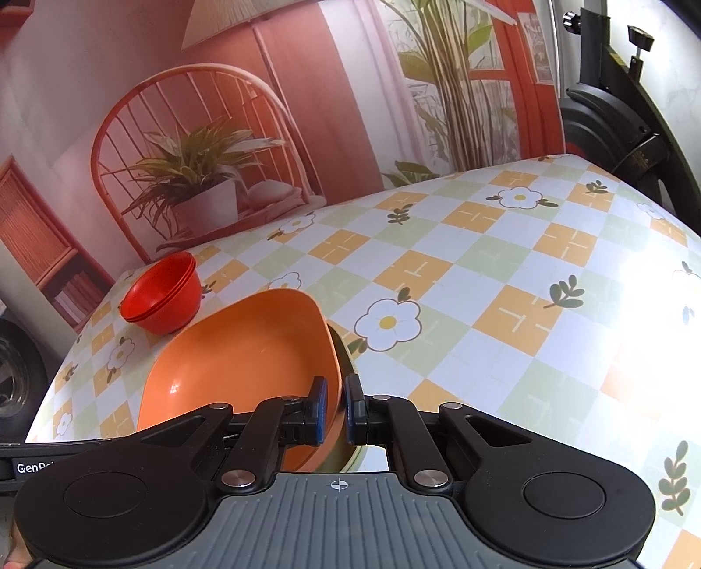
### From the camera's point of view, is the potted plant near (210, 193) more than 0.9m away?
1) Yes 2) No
2

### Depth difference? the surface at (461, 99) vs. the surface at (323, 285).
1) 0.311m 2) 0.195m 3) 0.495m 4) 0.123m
4

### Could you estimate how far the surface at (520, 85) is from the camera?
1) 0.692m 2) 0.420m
2

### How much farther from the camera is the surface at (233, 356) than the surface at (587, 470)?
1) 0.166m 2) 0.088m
1

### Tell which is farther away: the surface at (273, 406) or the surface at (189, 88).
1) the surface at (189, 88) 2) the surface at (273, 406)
1

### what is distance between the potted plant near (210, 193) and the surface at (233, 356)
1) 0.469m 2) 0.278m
1

